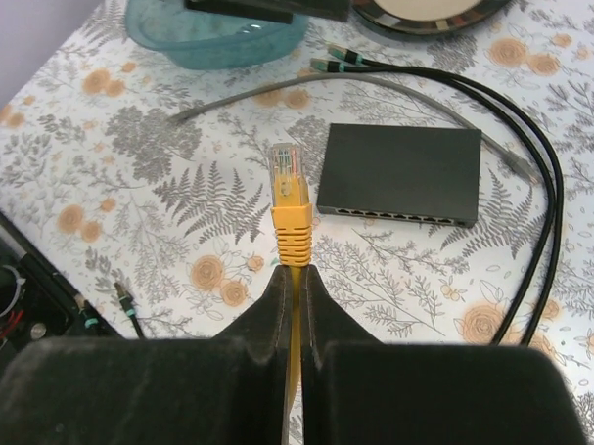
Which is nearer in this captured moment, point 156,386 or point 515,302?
point 156,386

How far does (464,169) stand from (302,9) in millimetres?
250

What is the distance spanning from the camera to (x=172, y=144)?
1.651 feet

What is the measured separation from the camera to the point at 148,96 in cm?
54.2

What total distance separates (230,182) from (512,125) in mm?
318

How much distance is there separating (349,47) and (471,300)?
340 mm

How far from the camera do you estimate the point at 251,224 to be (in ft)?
1.442

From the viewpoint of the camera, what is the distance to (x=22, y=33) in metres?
0.608

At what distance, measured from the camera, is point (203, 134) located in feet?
1.632

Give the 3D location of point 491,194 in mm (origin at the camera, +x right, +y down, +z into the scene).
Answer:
(199, -29, 389)

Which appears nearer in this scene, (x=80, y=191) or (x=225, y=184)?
(x=225, y=184)

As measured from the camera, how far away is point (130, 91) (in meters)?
0.553

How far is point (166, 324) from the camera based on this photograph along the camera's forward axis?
42.3 centimetres

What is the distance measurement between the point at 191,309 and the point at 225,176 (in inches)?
6.34

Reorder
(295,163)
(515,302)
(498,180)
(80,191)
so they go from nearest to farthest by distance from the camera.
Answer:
(295,163), (515,302), (498,180), (80,191)

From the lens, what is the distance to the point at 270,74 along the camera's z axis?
50.4 centimetres

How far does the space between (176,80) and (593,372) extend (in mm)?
577

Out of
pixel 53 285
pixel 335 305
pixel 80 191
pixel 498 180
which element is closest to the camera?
pixel 335 305

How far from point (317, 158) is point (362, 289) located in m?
0.159

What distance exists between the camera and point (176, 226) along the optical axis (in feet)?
1.514

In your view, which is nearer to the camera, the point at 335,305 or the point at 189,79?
the point at 335,305

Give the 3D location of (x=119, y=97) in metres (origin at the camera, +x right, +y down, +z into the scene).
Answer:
(-0.255, -0.181, 0.555)

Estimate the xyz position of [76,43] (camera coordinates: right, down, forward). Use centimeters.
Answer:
(-35.4, -28.8, 61.8)
